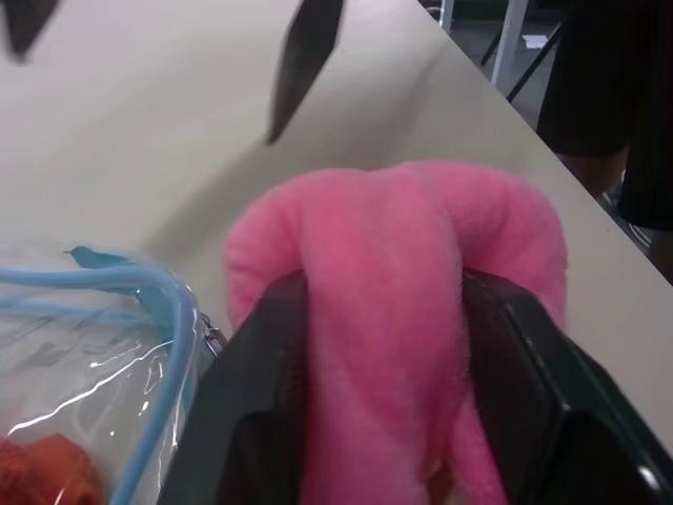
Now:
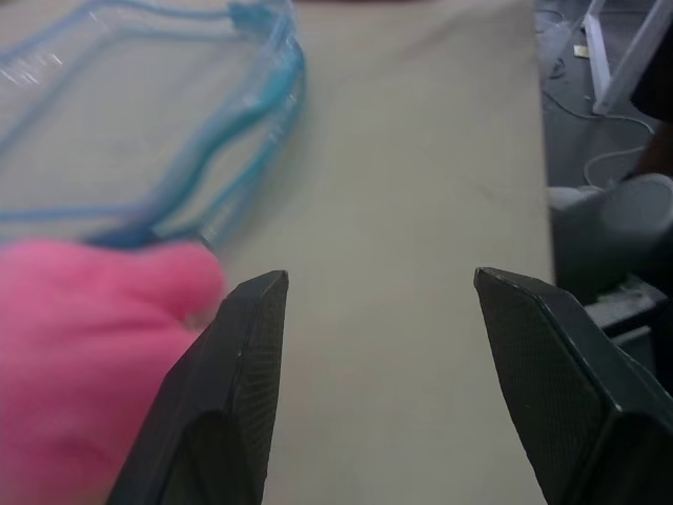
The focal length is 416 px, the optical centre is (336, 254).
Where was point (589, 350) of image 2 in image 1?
on the gripper
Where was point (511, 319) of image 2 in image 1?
on the gripper
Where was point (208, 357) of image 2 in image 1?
on the gripper
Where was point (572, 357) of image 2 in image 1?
on the gripper
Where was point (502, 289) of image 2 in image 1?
on the gripper
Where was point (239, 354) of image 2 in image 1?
on the gripper
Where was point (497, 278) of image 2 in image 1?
on the gripper
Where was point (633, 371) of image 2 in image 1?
on the gripper
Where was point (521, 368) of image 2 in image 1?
on the gripper
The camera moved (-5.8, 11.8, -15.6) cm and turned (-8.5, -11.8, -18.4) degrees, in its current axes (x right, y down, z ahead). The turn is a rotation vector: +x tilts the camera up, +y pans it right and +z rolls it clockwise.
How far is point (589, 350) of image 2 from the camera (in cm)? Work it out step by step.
In image 1: it moves with the camera, so can't triangulate
Estimated depth ~ 6.2 cm
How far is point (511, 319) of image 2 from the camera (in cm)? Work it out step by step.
In image 1: it moves with the camera, so can't triangulate
Estimated depth ~ 8.2 cm
